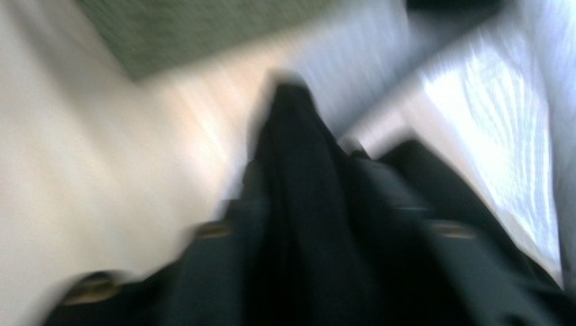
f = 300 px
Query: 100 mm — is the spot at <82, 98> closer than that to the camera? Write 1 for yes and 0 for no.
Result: 0
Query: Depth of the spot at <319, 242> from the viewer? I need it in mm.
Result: Around 71 mm.
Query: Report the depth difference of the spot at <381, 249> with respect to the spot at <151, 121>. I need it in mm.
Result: Around -127 mm.
